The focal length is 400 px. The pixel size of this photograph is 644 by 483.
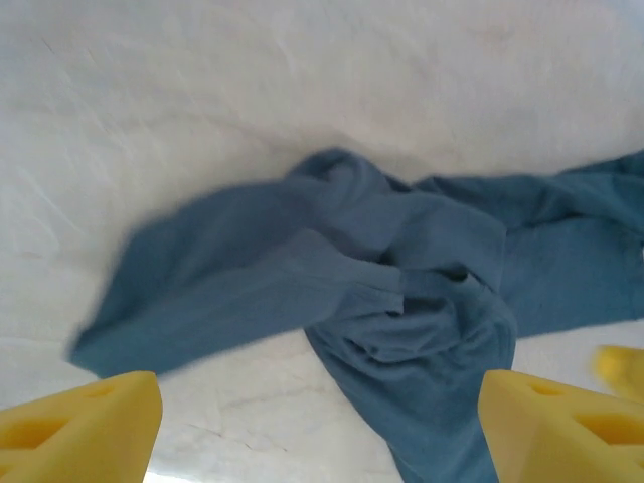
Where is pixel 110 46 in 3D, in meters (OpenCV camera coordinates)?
(-0.133, -0.127, 0.253)

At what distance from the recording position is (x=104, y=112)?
250 millimetres

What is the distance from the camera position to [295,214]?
0.892 ft

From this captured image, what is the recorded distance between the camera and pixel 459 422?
312 millimetres

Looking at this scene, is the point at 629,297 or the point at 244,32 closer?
the point at 244,32

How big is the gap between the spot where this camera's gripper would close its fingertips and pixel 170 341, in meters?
0.17

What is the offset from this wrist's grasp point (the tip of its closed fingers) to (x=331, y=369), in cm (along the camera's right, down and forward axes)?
(1.1, 5.9, 20.1)

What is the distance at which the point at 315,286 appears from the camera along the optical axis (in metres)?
0.27

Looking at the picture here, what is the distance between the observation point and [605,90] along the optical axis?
0.43 metres

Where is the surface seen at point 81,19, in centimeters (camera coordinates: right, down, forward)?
(-14.9, -14.1, 24.7)

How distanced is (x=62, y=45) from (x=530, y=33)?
41.4 centimetres

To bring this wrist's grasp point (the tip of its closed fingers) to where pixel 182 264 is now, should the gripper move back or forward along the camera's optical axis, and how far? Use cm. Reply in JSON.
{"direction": "forward", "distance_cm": 15.6}

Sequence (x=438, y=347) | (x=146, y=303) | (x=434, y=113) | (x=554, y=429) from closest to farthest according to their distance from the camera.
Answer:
(x=554, y=429) < (x=146, y=303) < (x=438, y=347) < (x=434, y=113)

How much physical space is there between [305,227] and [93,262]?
13.7 cm

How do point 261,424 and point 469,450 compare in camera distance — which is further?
point 469,450

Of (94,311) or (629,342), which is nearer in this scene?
(94,311)

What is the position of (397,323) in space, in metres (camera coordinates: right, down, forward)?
(0.060, 0.059, 0.290)

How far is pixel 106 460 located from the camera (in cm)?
7.1

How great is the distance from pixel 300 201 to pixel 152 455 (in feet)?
0.63

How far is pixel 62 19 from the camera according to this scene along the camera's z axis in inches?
9.60

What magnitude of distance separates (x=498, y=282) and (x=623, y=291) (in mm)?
196

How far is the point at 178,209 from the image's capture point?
0.26 m

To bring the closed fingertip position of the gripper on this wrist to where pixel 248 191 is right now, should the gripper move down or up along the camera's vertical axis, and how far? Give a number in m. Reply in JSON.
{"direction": "up", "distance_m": 0.069}

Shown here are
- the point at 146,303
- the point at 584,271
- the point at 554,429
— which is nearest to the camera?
the point at 554,429

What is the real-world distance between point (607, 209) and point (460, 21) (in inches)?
9.05

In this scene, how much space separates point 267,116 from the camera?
290mm

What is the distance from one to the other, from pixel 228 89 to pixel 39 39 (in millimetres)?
115
